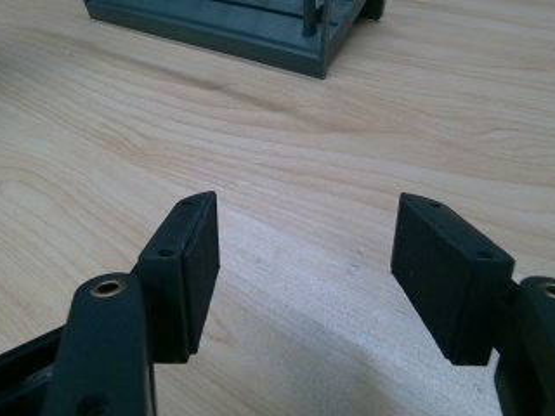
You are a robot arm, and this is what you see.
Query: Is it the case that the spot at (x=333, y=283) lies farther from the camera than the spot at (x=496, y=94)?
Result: No.
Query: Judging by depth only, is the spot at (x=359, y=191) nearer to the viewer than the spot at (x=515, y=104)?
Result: Yes.
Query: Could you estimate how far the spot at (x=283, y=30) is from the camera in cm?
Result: 24.2
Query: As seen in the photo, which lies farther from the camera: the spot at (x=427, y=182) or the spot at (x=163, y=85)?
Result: spot at (x=163, y=85)
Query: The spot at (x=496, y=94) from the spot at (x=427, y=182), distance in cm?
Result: 8.6
